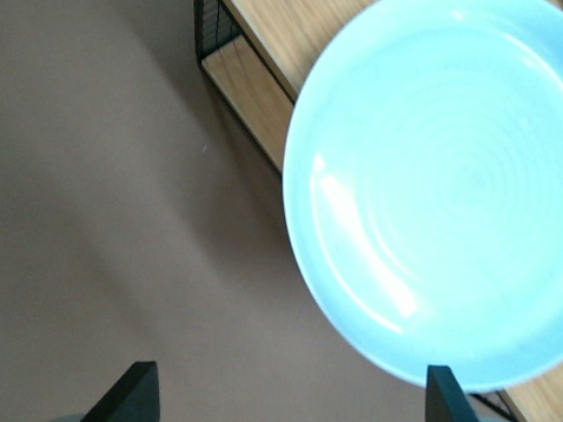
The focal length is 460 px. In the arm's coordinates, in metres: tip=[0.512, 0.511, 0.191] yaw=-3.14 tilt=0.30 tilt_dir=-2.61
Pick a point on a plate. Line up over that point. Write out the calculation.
Plate: pixel (467, 178)
Going straight down, the gripper lands at: (245, 295)
Gap right in the image ≈ 0.091 m
Gap up in the image ≈ 0.076 m
Image right, in the arm's axes = (cos(yaw), sin(yaw)) = (cos(-3.14), sin(-3.14)) = (-1.000, -0.002)
Image up, in the arm's axes = (-sin(yaw), cos(yaw)) = (0.002, -1.000)
Move = gap right × image right + gap up × image up = 0.091 × (-1.000, -0.002) + 0.076 × (0.002, -1.000) = (-0.091, -0.076) m
Goal = tip + move = (0.512, 0.511) + (-0.091, -0.076) = (0.421, 0.435) m
Length of the move = √((-0.091)² + (-0.076)²) = 0.119 m
Lined up before moving (within 0.02 m)? 0.119 ≥ 0.02, so no
